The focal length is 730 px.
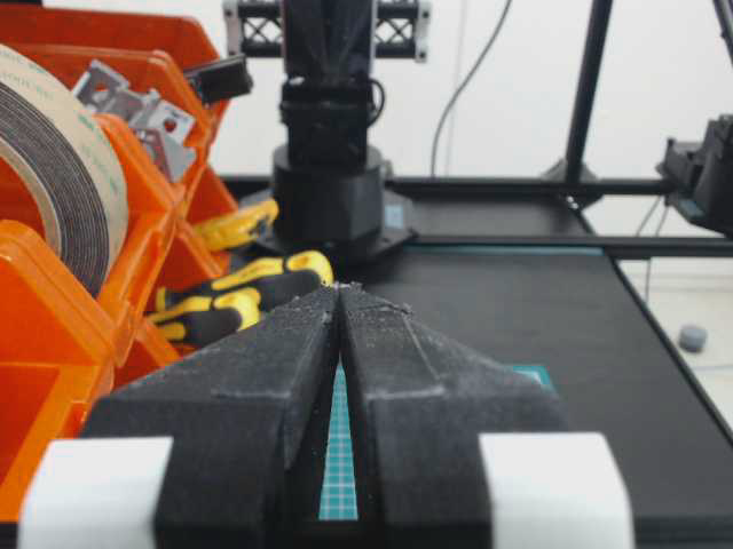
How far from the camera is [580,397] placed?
579 millimetres

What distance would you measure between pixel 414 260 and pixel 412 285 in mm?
53

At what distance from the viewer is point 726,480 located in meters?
0.51

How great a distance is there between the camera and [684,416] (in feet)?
1.84

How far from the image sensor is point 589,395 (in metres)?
0.58

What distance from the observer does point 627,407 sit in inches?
22.39

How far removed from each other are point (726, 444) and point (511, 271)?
0.903ft

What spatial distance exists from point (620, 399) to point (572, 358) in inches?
2.31

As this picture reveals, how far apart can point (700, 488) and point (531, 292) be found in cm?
26.3

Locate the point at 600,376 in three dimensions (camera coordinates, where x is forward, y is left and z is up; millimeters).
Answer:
(602, -205, -89)

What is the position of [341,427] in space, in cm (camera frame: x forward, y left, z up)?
(53.4, 0.8, -11.5)

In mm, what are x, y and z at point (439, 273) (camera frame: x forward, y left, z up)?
(746, -88, -4)

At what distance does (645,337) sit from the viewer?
2.140 feet

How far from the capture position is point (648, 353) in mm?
632

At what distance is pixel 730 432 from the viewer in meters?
0.55

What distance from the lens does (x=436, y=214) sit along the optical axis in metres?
0.89
